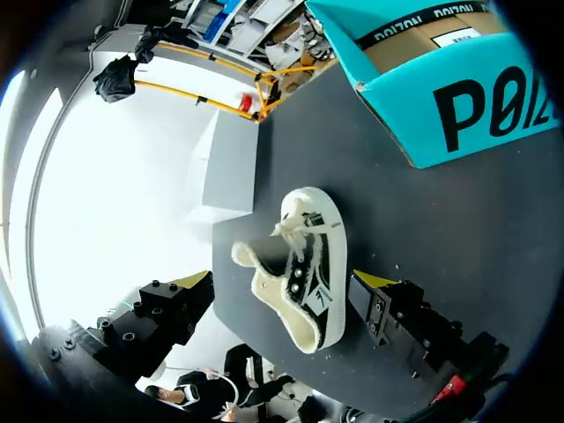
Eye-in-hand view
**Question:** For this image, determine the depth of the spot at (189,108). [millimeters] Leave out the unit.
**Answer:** 1470

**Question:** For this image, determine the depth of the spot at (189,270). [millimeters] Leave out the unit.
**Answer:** 1384

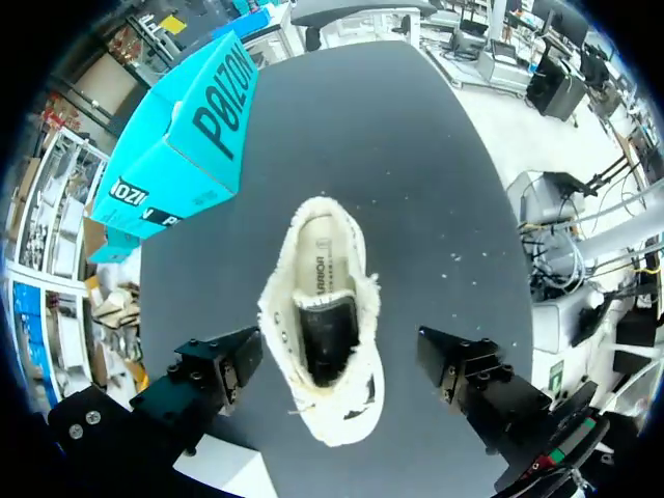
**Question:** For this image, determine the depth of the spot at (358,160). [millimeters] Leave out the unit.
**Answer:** 274

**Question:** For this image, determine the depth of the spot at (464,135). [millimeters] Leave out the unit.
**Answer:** 255

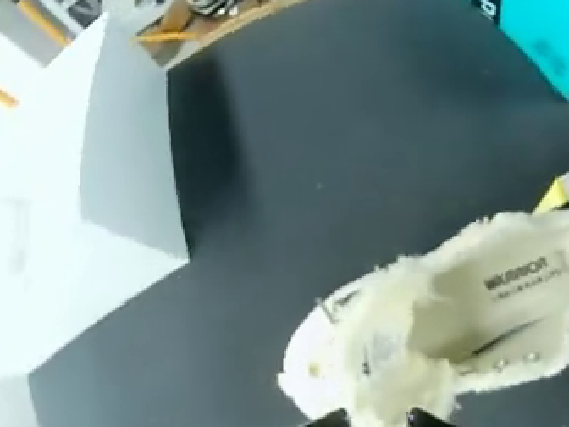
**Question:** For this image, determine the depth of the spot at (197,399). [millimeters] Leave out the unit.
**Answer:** 293

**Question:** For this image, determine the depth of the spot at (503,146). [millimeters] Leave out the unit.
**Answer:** 270

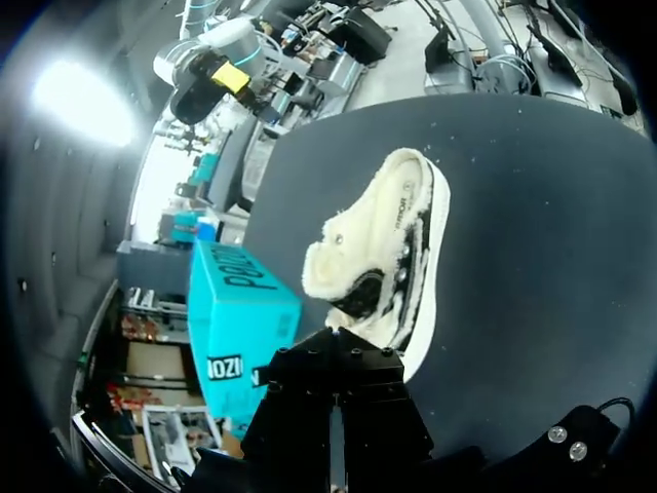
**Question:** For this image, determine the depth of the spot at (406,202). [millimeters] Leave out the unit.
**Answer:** 221

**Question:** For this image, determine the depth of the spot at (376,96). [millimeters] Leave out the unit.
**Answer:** 1383

